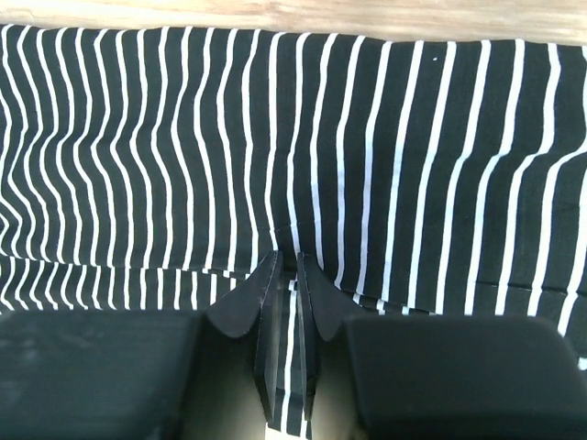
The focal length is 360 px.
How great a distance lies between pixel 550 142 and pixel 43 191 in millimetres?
227

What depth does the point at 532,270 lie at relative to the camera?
0.434ft

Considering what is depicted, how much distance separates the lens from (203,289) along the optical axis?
175 millimetres

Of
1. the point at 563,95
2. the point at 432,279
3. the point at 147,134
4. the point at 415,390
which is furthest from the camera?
the point at 147,134

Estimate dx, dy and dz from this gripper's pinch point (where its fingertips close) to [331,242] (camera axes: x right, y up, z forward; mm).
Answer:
(18, 8, 1)

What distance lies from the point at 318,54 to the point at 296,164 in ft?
0.141

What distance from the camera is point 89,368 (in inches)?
1.22

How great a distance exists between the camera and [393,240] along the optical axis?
14.3cm

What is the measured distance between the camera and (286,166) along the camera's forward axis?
148 mm

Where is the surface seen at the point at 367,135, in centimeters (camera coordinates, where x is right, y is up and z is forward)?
(2.8, 3.2, 13.7)

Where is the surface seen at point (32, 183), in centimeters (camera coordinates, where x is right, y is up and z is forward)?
(-13.6, 1.9, 18.4)

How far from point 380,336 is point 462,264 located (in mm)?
120

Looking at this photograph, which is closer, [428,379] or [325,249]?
[428,379]

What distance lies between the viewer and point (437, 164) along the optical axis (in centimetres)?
13.3

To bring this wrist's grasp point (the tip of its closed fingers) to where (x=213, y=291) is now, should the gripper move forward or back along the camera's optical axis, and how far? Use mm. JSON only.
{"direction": "forward", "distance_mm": 24}

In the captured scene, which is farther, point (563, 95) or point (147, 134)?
point (147, 134)

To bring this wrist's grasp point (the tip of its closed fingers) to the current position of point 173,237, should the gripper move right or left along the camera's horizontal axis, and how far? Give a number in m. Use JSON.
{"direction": "left", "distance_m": 0.055}

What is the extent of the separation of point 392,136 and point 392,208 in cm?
2.8

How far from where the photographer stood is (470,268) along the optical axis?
0.138 metres

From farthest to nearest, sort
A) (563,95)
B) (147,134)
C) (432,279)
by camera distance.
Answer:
(147,134) > (432,279) > (563,95)

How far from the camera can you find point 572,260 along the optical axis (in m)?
0.125

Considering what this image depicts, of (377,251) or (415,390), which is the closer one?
(415,390)

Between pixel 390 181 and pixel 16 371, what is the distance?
0.126m

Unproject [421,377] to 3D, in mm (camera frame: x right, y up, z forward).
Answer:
(11, -14, 31)

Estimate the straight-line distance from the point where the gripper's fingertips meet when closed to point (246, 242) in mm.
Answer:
25

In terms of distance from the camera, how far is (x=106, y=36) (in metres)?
0.159

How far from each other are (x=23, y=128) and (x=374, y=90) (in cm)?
17.6
